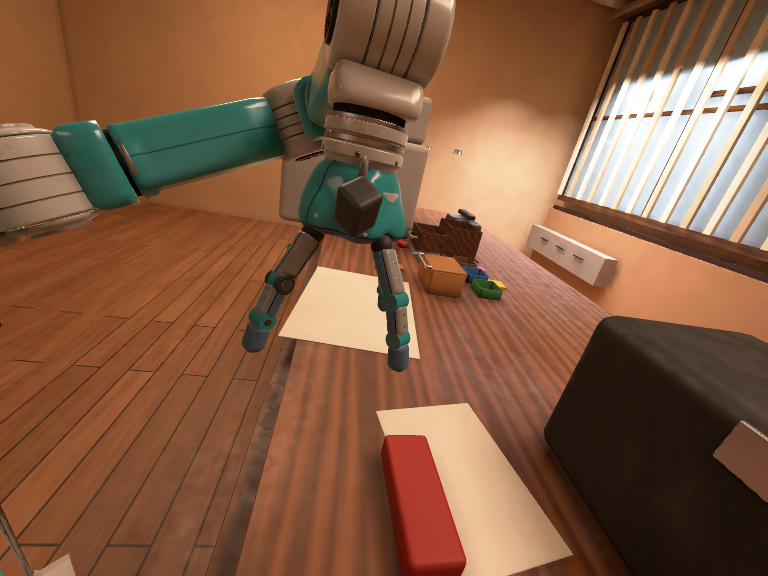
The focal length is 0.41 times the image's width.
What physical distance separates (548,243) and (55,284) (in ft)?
15.49

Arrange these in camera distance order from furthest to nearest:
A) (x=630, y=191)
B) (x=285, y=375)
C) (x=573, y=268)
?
(x=573, y=268)
(x=630, y=191)
(x=285, y=375)

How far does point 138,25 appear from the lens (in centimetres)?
345.4

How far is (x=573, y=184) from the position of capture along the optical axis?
4024 mm

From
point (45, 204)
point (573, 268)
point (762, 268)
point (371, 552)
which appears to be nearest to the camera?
point (45, 204)

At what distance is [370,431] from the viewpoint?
0.57 m

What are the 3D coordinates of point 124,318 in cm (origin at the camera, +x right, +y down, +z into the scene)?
(-152.9, 18.0, 194.9)

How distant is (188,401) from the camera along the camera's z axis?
4.898 feet

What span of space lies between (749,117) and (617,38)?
2.01 meters

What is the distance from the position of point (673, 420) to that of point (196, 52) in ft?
15.82

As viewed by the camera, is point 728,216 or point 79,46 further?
point 79,46

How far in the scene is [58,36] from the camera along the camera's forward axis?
11.105 ft

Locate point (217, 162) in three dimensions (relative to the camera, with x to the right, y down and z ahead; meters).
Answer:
(-0.204, -0.154, 0.406)

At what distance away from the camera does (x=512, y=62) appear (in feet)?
12.81

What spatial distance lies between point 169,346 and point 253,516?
67.46 inches

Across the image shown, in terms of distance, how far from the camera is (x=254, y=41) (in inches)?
141.66

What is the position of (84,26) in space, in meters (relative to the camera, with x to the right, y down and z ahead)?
(-3.095, -2.702, 3.418)

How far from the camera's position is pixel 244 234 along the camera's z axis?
146.87 inches

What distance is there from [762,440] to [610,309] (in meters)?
3.62

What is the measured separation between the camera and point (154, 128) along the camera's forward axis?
372 millimetres

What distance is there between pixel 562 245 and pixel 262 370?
11.965ft

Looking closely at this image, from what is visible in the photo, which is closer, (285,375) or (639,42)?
(285,375)

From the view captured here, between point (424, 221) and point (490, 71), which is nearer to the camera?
point (424, 221)
